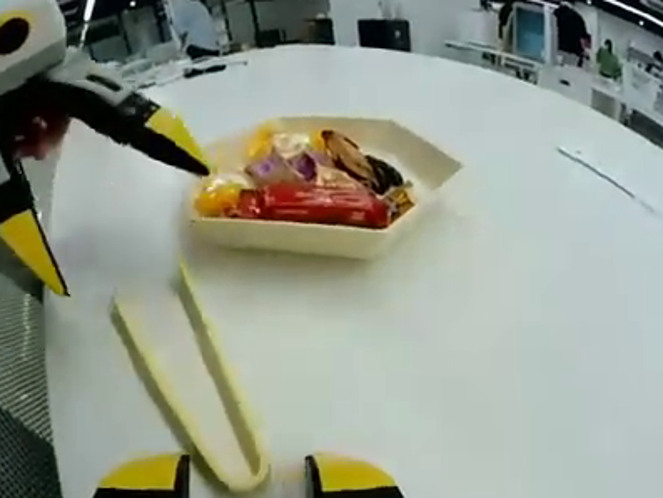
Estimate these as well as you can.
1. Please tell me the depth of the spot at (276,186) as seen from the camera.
Around 22.1 cm.
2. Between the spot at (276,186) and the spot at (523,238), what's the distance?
About 18.0 cm apart.
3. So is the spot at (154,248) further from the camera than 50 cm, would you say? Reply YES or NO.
NO.
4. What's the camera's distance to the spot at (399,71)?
Depth: 80.8 cm.
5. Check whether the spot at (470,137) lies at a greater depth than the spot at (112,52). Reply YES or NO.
NO.
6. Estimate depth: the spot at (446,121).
45.0 cm or so.
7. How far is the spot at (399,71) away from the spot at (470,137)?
About 51.2 cm apart.
